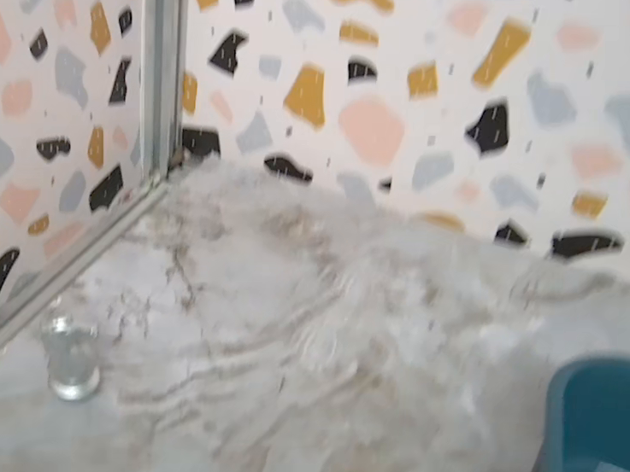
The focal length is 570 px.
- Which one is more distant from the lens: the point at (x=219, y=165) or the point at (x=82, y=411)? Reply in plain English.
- Comparing the point at (x=219, y=165) with the point at (x=82, y=411), the object at greater depth is the point at (x=219, y=165).
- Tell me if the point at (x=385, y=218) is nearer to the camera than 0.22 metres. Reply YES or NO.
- NO
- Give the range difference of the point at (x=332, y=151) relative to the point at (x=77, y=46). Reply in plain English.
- The extra depth of the point at (x=332, y=151) over the point at (x=77, y=46) is 0.130 metres.
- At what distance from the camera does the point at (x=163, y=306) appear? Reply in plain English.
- The depth of the point at (x=163, y=306) is 0.378 metres.
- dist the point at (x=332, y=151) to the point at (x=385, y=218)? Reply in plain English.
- The direct distance between the point at (x=332, y=151) and the point at (x=385, y=218) works out to 0.077 metres.
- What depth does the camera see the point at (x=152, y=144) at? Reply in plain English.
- The depth of the point at (x=152, y=144) is 0.552 metres.
